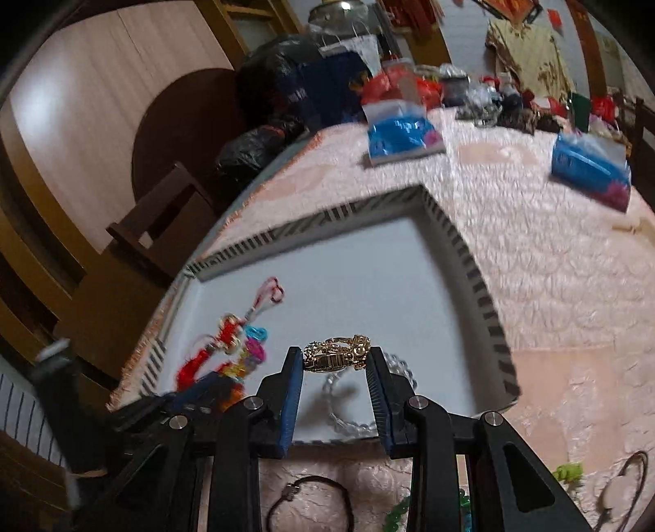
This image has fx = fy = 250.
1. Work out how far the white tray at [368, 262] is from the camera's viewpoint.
~24.3 cm
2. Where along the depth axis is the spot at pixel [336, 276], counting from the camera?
~24.9 cm
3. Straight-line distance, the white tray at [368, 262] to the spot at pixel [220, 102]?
~131.3 cm
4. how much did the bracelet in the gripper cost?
The photo doesn't show what it cost, so I can't tell.
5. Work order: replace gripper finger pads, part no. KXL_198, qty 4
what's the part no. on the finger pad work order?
KXL_198
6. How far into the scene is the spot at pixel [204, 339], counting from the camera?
~26.5 cm
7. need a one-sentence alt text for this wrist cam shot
A robot gripper holds a gold-coloured bracelet over a shallow white tray on a cluttered table, with other beaded jewellery nearby.
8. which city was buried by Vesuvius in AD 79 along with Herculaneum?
Pompeii
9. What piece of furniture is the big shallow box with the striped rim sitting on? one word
Table
